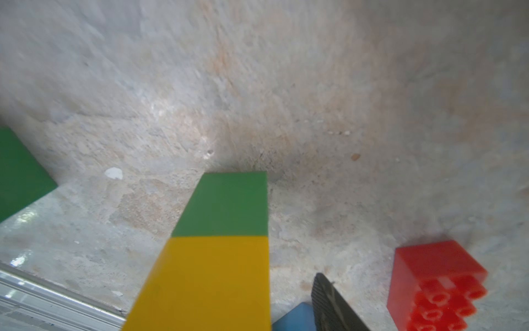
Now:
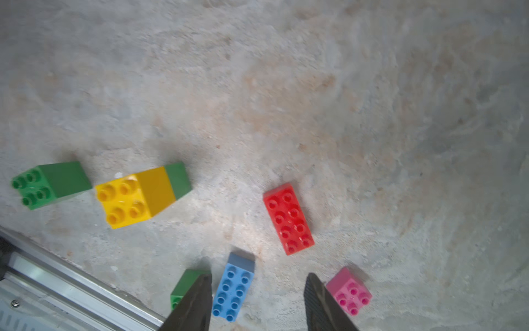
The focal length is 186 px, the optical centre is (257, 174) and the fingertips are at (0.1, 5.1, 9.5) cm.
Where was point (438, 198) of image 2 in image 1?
out of view
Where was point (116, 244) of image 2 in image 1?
[118, 270]
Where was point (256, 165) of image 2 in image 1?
[414, 205]
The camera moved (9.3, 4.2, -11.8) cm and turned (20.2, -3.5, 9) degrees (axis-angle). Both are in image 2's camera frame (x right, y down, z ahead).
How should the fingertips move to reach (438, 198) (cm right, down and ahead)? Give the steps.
Match in image 1: out of view, so can't triangulate
Depth ≈ 19.9 cm
Right of the camera ≈ 19.5 cm
Down from the camera ≈ 2.4 cm
Offset = (right, down, depth) - fingertips = (19.5, 2.4, 19.9) - (0.1, 5.1, 9.5) = (19.4, -2.7, 10.4) cm
Is that point where the fingertips would close? no
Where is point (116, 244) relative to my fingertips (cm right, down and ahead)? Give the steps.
Match in image 1: (118, 270)
Lens distortion: small
Without the rotation = (118, 270) rotated by (-20.2, 3.5, -9) degrees = (120, 398)
Disparity in y = 398 - 244 = 154 px
Pixels from centre = 398 - 174 = 224 px
Depth = (focal length × move down - pixels from centre × move ahead) / disparity = (186 × 4.2 - 224 × (-11.8)) / 154 = (781.2 - (-2643.2)) / 154 = 3424.4 / 154 = 22.2 cm
Right of the camera ≈ -16.9 cm
Down from the camera ≈ 7.8 cm
Offset = (right, down, depth) - fingertips = (-16.9, 7.8, 22.2) - (0.1, 5.1, 9.5) = (-17.0, 2.7, 12.7) cm
Is that point where the fingertips would close? no
